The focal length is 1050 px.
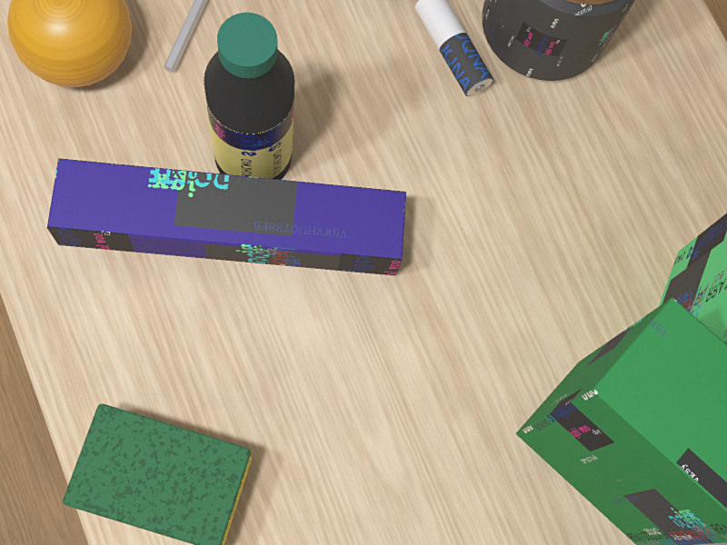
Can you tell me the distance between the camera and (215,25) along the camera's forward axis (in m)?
0.694

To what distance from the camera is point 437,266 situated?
661 mm

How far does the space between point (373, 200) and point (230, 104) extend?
0.117 m

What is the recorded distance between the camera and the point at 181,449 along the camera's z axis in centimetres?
58.2

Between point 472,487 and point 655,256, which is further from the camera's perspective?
point 655,256

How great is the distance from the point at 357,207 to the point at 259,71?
12.8 centimetres

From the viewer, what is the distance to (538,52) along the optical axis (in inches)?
26.11

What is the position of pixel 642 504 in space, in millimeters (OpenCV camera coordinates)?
(147, 122, 555)

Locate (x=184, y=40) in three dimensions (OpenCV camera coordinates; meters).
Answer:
(-0.116, -0.150, 0.682)

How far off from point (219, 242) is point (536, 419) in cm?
20.9

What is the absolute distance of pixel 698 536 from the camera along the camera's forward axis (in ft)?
1.728

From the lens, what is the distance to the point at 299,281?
651 millimetres

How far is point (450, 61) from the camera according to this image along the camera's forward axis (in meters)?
0.685

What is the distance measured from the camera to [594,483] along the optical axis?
591mm

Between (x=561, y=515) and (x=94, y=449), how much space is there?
27.3 centimetres

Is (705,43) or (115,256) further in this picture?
(705,43)

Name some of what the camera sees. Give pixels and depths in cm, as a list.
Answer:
- sponge (158, 477): 57.7 cm
- box (227, 217): 62.1 cm
- bottle (250, 99): 55.0 cm
- battery (454, 45): 68.2 cm

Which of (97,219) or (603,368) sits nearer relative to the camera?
(603,368)
